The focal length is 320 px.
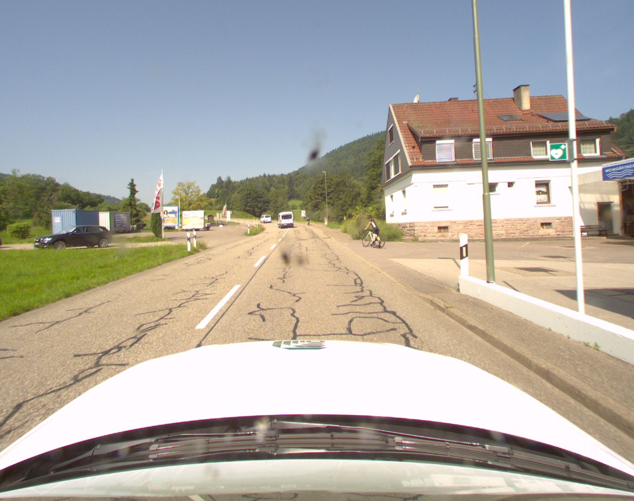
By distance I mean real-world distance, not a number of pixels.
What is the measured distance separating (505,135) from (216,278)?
21.3 meters

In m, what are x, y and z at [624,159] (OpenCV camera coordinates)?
(16.22, -4.84, 17.97)

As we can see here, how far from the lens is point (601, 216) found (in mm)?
21913

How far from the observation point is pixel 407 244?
18395 millimetres

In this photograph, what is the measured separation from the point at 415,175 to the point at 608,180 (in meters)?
12.0

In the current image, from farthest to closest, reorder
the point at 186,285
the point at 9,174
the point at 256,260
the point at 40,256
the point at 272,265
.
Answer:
the point at 9,174 > the point at 40,256 > the point at 256,260 > the point at 272,265 > the point at 186,285

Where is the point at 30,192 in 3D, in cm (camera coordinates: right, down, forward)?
(-4178, -824, 4340)

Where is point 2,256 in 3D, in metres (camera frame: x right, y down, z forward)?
(-17.06, 0.33, 16.40)

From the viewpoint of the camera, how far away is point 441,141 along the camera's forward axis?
69.3ft

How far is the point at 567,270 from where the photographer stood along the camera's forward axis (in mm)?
9432

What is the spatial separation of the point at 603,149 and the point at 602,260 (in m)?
14.7

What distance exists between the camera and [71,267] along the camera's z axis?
11521mm

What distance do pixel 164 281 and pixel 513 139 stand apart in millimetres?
22680

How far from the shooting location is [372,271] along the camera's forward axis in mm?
9165

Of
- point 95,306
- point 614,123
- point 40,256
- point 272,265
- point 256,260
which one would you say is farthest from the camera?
point 614,123

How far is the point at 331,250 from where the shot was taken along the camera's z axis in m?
14.6

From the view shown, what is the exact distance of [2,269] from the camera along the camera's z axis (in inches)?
447

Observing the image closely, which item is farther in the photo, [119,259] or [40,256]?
[40,256]

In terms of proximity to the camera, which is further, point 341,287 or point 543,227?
point 543,227

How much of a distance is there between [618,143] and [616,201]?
3.80m

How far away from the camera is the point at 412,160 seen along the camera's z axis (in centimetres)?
2137

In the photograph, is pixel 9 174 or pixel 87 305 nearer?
pixel 87 305

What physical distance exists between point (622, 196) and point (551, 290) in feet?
75.8
